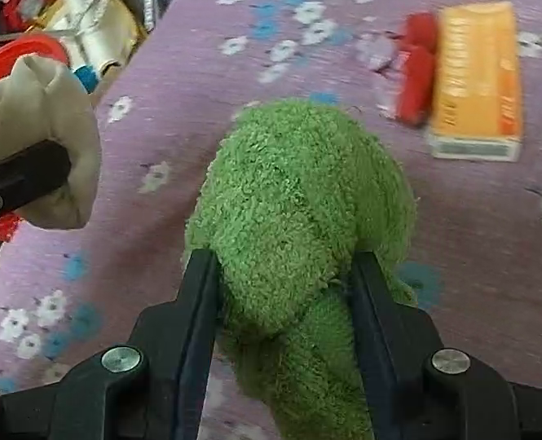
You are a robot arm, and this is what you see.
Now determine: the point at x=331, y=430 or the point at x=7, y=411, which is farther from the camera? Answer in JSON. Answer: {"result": "point at x=331, y=430"}
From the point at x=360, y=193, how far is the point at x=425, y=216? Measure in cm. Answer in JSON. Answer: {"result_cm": 14.1}
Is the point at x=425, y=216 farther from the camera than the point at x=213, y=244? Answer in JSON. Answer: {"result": true}
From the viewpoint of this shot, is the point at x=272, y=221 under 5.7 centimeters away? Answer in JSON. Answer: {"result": false}
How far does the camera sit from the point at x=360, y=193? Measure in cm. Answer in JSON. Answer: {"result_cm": 12.4}
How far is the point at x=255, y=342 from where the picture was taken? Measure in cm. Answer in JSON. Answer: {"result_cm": 11.7}
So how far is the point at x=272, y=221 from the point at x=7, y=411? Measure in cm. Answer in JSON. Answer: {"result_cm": 7.3}
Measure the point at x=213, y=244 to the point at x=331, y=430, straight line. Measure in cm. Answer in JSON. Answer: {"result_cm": 5.4}
